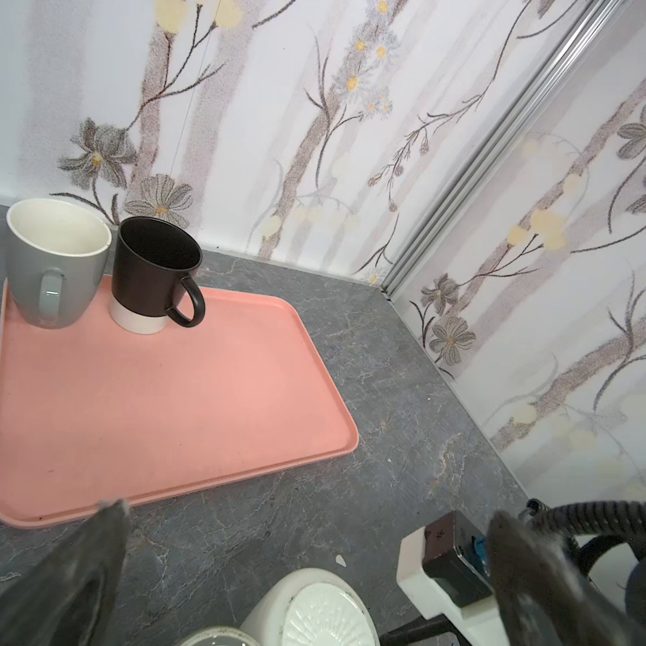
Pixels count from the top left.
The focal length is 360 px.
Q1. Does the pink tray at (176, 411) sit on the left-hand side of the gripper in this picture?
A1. yes

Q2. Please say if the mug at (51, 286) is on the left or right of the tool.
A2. left

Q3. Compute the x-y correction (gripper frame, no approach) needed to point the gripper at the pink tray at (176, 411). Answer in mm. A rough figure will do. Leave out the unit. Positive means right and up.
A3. (-132, -164)

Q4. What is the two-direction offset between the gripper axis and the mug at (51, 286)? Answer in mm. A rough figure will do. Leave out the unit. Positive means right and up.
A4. (-207, -23)

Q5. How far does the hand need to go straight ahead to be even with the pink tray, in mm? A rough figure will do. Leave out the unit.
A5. 239

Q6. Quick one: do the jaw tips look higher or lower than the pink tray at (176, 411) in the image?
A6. lower

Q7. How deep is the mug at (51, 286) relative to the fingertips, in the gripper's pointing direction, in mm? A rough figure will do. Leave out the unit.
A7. 220

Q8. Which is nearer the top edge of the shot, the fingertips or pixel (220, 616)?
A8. the fingertips

